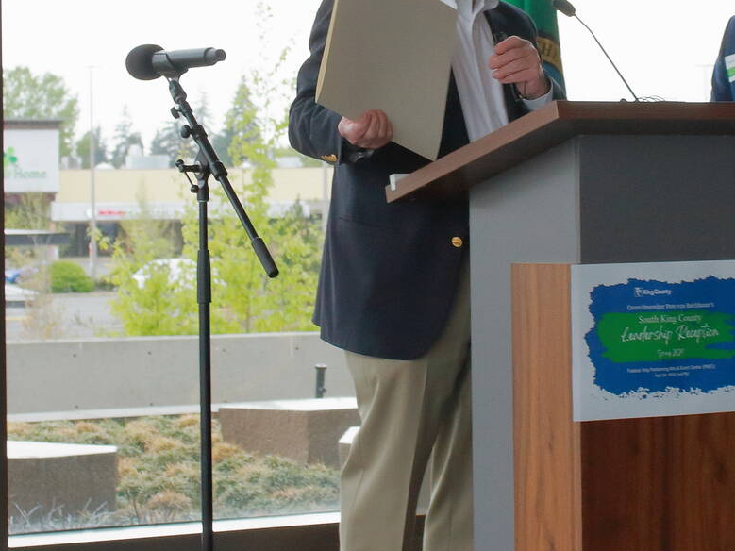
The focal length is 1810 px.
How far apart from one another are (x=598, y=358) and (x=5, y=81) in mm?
2620

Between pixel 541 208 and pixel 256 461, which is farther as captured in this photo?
pixel 256 461

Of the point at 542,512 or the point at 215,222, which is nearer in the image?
the point at 542,512

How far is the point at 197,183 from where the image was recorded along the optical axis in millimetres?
2914

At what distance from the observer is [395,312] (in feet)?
10.4

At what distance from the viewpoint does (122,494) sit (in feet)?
16.4

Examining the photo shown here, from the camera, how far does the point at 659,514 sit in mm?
2722

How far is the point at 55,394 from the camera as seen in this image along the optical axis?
492cm

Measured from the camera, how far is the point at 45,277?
491 centimetres

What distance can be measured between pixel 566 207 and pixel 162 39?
255cm

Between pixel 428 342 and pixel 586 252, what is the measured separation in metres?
0.56

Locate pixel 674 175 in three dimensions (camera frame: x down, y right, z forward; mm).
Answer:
(-153, 474, 2774)

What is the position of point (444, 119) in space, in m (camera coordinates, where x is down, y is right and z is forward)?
(-0.28, 0.14, 3.24)

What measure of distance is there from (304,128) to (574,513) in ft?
2.91

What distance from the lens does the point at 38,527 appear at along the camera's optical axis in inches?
193

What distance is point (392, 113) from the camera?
2.91 metres

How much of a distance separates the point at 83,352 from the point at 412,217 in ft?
6.50

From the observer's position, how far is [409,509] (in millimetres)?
3221

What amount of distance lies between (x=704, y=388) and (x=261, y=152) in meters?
2.60

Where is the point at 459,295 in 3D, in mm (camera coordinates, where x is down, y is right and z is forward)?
(36, 165, 3224)

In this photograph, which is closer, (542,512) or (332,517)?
(542,512)
